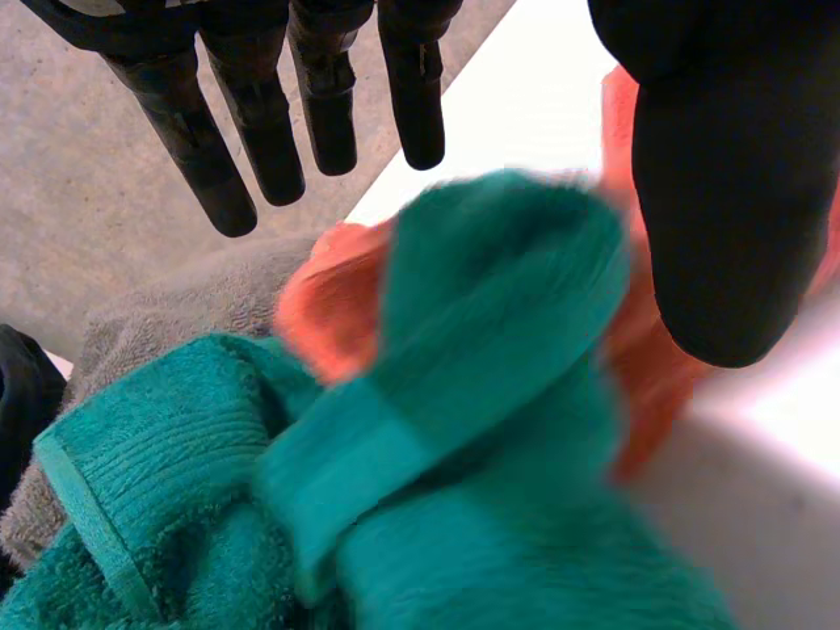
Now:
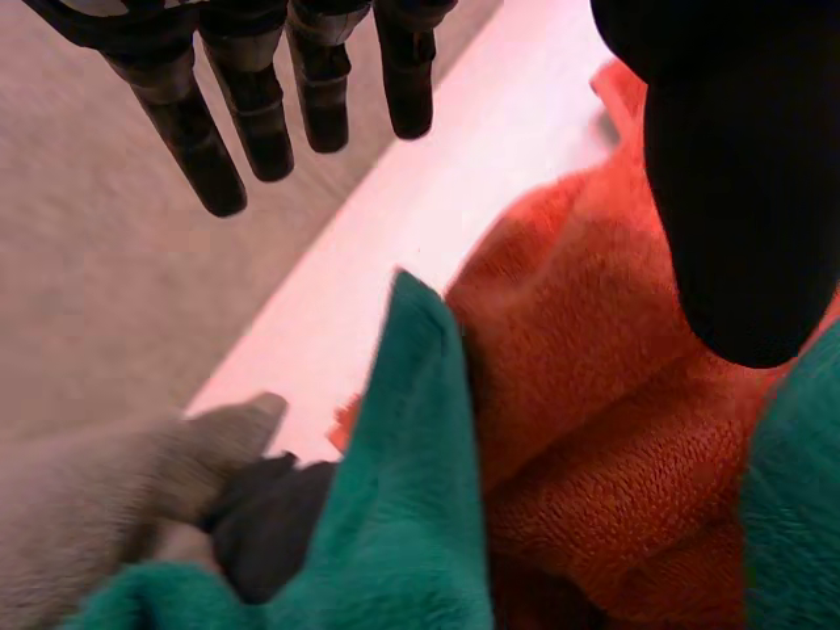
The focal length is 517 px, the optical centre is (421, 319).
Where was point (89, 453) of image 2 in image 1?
[275, 246]
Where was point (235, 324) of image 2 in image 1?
[350, 195]
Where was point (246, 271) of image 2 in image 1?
[360, 147]
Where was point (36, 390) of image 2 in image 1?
[199, 238]
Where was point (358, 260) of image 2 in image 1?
[461, 134]
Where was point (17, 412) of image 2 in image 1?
[187, 255]
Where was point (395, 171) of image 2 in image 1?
[498, 53]
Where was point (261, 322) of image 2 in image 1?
[372, 193]
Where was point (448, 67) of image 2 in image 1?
out of view
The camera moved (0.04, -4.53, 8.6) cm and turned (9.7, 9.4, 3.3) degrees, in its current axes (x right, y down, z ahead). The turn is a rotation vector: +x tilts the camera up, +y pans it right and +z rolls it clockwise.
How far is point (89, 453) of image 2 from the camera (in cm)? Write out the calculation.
In image 1: (275, 246)
Lens distortion: small
Corrected for the turn = (275, 246) rotated by (-9.7, -9.4, -3.3) degrees = (178, 344)
Parallax in y = 344 - 453 = -109 px
Pixels from centre = 344 - 319 = 25 px
Depth = (focal length * move down - pixels from centre * move ahead) / parallax = (517 * (-4.53) - 25 * 8.6) / (-109) = (-2342.01 - 215) / (-109) = -2557.01 / (-109) = 23.5 cm
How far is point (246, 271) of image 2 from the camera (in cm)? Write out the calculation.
In image 1: (360, 147)
Lens distortion: small
Corrected for the turn = (360, 147) rotated by (-9.7, -9.4, -3.3) degrees = (268, 242)
Parallax in y = 242 - 271 = -29 px
Pixels from centre = 242 - 319 = -77 px
Depth = (focal length * move down - pixels from centre * move ahead) / parallax = (517 * (-4.53) - (-77) * 8.6) / (-29) = (-2342.01 - (-662.2)) / (-29) = -1679.81 / (-29) = 57.9 cm
